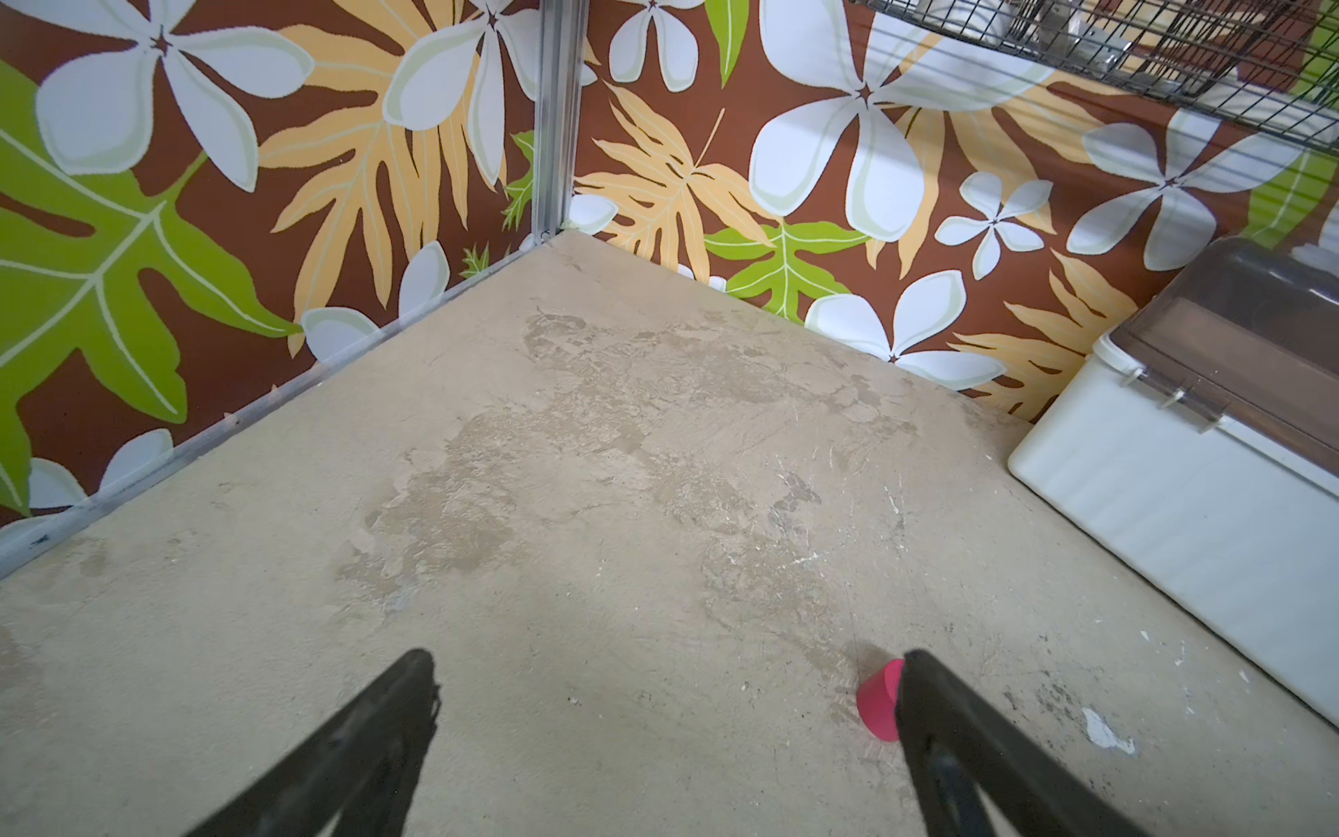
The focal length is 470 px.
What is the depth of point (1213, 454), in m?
0.329
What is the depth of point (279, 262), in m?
0.341
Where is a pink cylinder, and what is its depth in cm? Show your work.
Pixel: (876, 699)
Edges: (876, 736), (880, 670)
Span in pixels = √((880 - 876)² + (736 - 670)²) = 66 px
Actual span ≈ 3.5 cm
Depth = focal length · actual span / span in pixels = 470 · 3.5 / 66 = 24.9 cm
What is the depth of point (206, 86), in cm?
26.5
